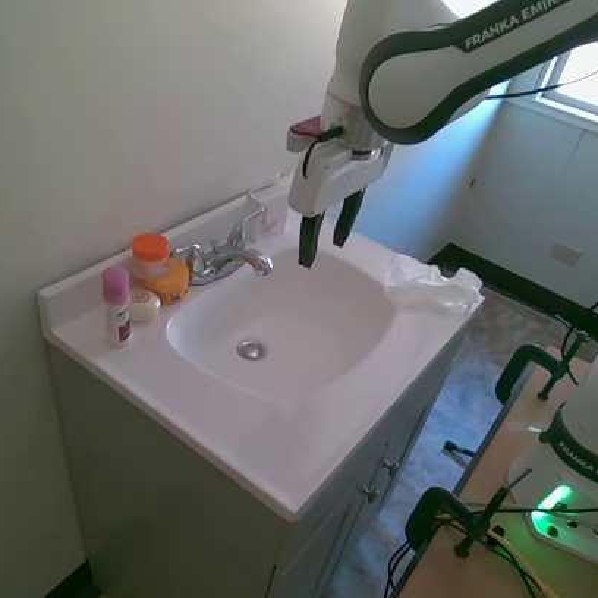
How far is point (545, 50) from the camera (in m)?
0.481
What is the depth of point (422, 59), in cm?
52.0
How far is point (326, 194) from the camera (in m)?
0.701
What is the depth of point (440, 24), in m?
0.593
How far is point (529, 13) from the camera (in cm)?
47.3
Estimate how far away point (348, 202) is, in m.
0.815
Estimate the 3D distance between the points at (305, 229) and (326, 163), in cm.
11.3
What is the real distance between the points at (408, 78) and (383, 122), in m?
0.046
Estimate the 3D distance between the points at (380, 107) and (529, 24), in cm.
13.9
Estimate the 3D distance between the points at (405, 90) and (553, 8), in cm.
12.9
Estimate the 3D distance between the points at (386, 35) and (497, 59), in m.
0.154
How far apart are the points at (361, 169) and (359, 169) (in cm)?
0.5
